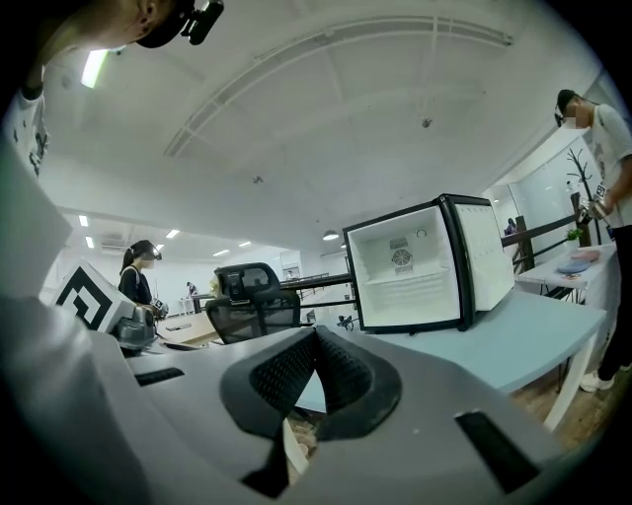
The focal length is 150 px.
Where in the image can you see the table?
[494, 335]

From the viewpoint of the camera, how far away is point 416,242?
64.6cm

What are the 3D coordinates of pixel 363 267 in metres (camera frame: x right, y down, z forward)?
(0.220, 0.071, 0.682)

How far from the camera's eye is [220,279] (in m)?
0.674

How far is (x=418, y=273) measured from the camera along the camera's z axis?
25.13 inches

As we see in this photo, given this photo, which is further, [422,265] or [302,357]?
[422,265]

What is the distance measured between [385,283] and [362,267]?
0.172 metres

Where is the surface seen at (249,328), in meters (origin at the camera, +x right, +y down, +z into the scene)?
(-0.349, 0.393, 0.682)

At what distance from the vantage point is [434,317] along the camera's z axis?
1.486ft

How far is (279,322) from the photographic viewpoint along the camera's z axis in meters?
0.686

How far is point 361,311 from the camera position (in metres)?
0.591

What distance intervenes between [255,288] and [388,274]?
0.663m

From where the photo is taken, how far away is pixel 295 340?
0.085 m

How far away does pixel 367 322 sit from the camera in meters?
0.580

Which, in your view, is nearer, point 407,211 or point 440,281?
point 407,211

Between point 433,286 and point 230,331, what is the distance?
1.049 m

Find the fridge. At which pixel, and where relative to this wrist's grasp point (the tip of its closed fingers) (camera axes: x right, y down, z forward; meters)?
(409, 265), offset (0.458, 0.011, 0.555)

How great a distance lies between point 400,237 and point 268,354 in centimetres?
77.5

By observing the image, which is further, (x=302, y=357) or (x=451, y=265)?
(x=451, y=265)
